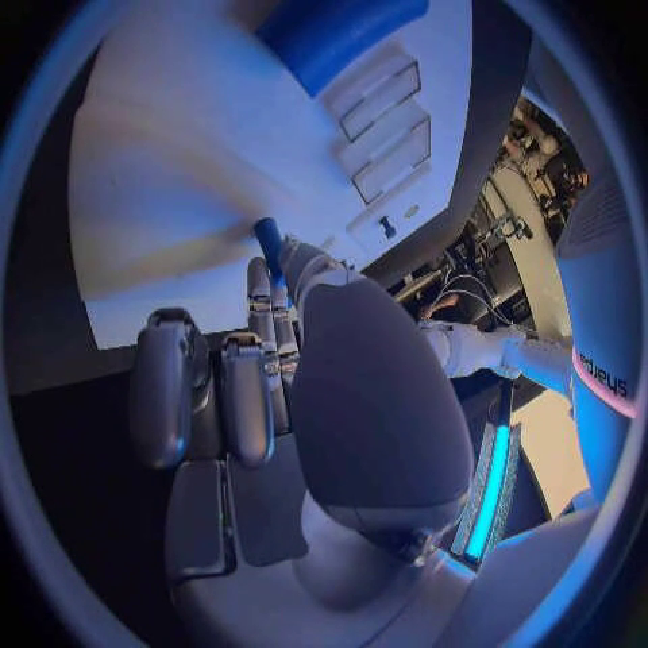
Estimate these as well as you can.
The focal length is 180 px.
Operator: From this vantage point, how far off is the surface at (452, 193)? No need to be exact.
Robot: Roughly 9 inches from the viewpoint.
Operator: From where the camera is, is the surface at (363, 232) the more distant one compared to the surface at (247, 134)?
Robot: yes
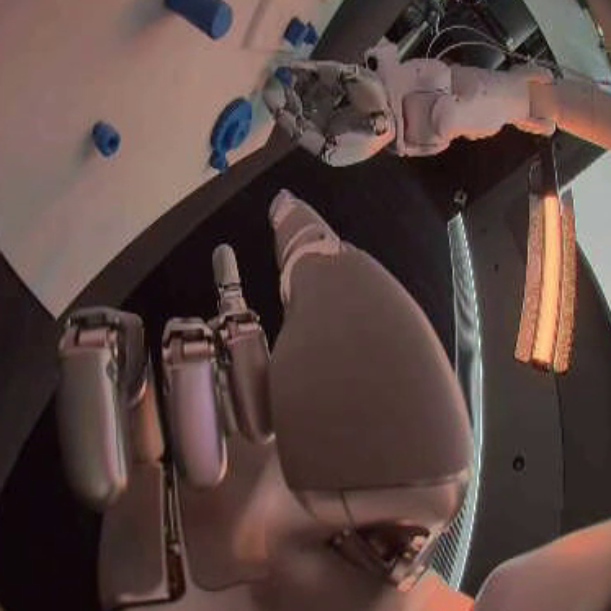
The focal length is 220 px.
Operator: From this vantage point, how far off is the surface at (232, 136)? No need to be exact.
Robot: Roughly 9 inches from the viewpoint.
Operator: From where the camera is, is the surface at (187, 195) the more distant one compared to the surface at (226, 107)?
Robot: yes
